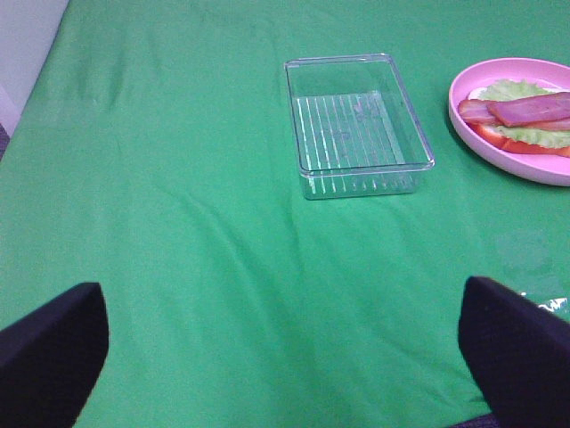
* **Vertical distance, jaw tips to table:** 24.6 cm
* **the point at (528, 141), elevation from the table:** 2.6 cm
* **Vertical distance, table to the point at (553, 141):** 2.6 cm
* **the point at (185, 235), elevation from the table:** 0.0 cm
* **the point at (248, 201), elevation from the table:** 0.0 cm
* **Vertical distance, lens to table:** 35.9 cm
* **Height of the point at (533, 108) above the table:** 3.6 cm
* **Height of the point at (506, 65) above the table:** 2.6 cm
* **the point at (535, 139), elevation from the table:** 2.6 cm
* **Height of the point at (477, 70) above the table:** 2.7 cm
